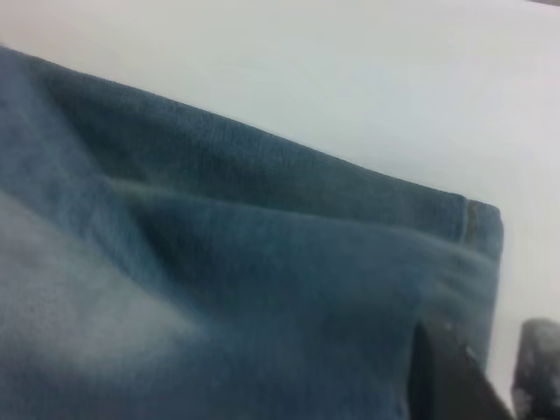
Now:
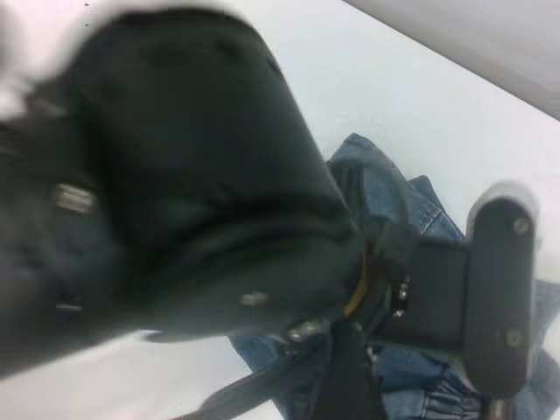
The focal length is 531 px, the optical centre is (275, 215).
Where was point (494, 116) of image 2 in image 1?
out of view
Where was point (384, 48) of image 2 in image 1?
out of view
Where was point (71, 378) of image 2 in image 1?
out of view
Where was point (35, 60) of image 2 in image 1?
out of view
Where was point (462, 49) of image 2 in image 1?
out of view
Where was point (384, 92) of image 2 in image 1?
out of view
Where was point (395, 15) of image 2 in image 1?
out of view
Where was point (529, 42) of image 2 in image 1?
out of view
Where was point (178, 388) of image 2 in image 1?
out of view
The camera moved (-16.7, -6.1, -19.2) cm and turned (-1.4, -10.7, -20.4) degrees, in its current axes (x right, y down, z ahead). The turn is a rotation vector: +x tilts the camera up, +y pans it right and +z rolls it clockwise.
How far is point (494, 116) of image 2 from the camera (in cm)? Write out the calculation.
Same point in image 1: out of view, so can't triangulate
Estimated depth ≈ 50.0 cm
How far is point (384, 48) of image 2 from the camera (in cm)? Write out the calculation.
Same point in image 1: out of view, so can't triangulate
Estimated depth ≈ 53.5 cm
